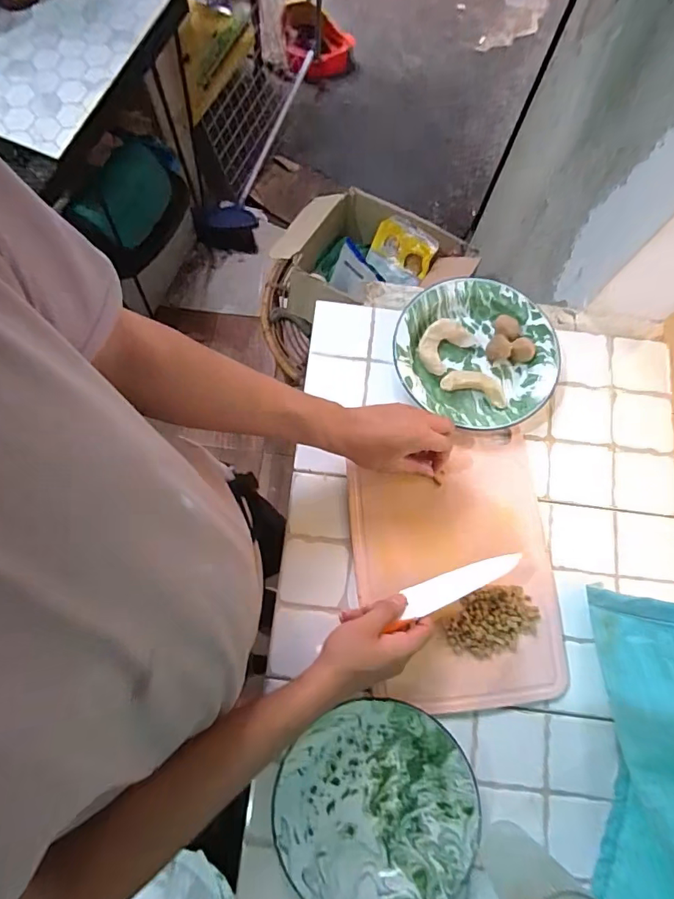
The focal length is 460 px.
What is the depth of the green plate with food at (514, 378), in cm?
62.6
